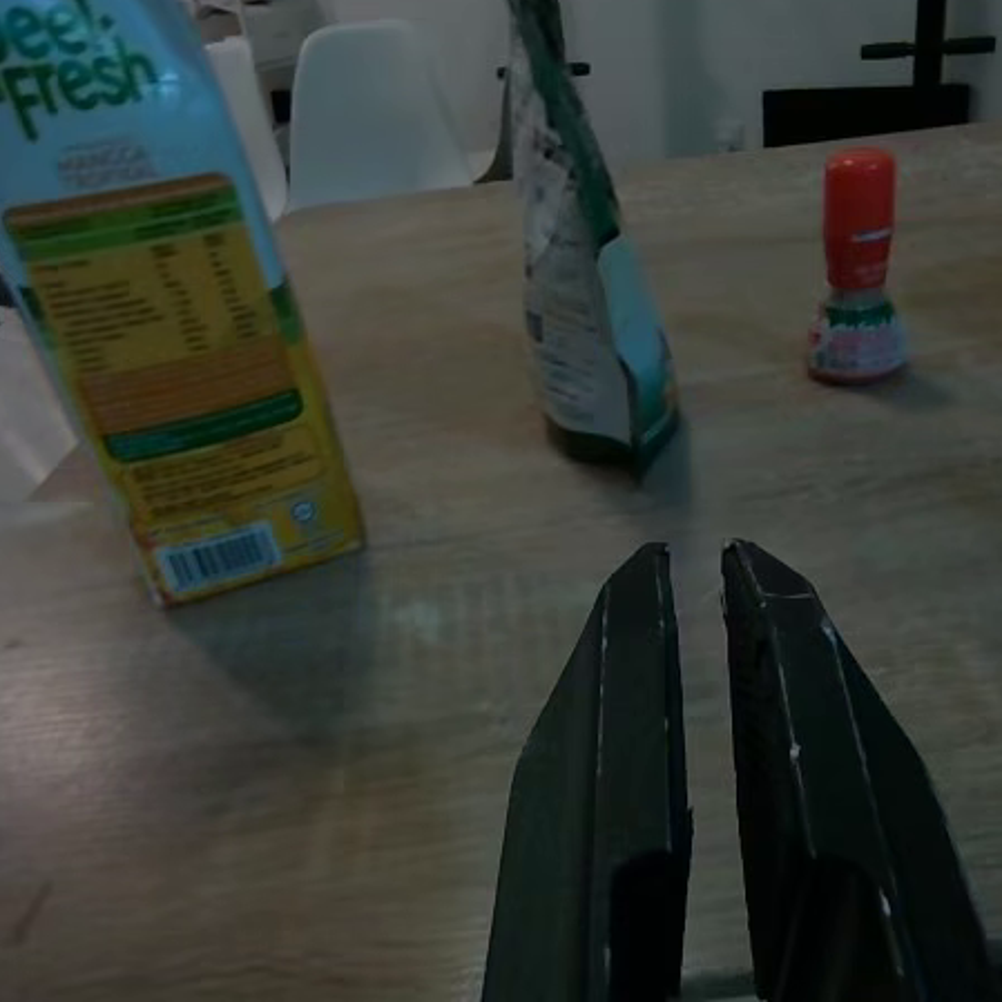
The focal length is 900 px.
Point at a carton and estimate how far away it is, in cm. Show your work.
Position in the image: (126, 268)
Edges: (13, 297), (255, 186)
Size in pixels = √((255 − 13)² + (297 − 186)²) = 266 px
Real size ≈ 6.7 cm
Distance = focal length × real size ÷ size in pixels = 900 × 6.7 ÷ 266 = 22.7 cm
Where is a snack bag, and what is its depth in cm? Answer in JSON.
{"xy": [572, 268], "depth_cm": 28.3}
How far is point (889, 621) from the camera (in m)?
0.248
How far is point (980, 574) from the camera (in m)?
0.262
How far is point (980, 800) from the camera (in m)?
0.197
